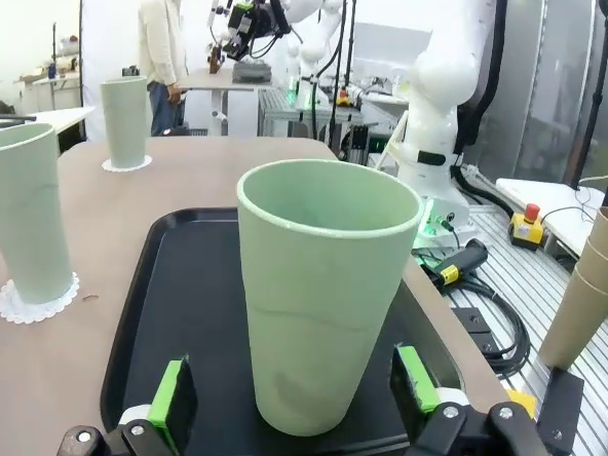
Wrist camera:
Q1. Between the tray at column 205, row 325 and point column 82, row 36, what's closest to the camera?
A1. Should be the tray at column 205, row 325.

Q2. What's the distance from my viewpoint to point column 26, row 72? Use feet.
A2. The depth is 10.2 feet.

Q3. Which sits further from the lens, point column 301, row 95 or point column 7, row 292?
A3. Point column 301, row 95 is the farther one.

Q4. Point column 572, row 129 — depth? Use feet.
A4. About 7.3 feet.

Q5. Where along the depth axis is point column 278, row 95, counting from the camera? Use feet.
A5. 7.1 feet from the camera.

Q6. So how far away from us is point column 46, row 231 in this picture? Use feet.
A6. Roughly 0.9 feet from the viewpoint.

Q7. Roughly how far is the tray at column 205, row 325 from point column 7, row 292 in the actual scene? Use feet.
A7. That's roughly 0.7 feet.

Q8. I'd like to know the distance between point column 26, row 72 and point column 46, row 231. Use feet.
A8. 14.5 feet

